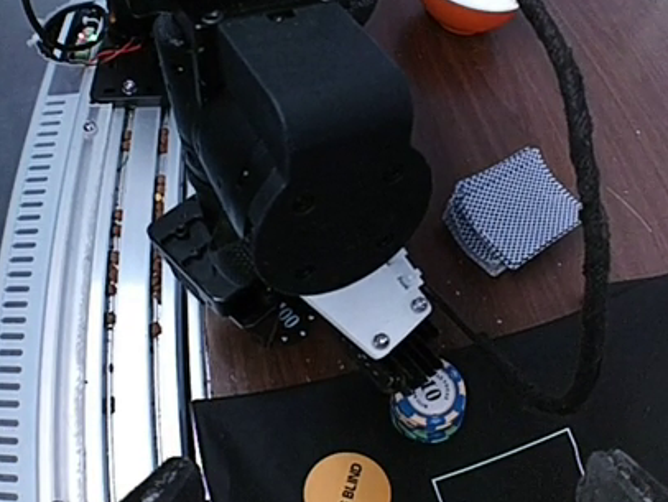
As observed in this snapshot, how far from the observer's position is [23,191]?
1.206ft

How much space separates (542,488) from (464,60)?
0.382 meters

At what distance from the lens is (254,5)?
15.3cm

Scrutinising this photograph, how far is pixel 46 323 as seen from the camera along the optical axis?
1.061ft

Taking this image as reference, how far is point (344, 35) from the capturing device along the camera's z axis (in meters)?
0.144

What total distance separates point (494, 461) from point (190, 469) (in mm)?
264

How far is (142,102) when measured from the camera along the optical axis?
41.8 centimetres

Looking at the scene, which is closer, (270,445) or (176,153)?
(270,445)

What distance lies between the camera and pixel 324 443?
0.309m

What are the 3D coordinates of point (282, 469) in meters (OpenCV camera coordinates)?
(-0.030, 0.122, 0.298)

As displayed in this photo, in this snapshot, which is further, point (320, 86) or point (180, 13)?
point (180, 13)

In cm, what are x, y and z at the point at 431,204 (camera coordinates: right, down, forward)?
(7.2, -3.4, 40.9)

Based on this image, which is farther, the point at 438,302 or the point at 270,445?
the point at 438,302

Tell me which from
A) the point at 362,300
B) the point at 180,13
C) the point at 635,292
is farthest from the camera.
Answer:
the point at 635,292

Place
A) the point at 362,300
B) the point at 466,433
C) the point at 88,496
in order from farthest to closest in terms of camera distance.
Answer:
the point at 466,433 → the point at 88,496 → the point at 362,300

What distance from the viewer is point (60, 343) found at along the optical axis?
12.56 inches

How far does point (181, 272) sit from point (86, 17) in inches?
14.00

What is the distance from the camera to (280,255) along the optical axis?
15.3cm

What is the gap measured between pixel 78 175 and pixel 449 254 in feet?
0.904

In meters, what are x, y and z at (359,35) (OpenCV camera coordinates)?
(0.006, -0.059, 0.145)

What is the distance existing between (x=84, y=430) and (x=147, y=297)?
0.094m

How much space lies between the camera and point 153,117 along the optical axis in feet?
1.372

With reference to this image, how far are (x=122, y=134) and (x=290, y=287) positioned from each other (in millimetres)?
299
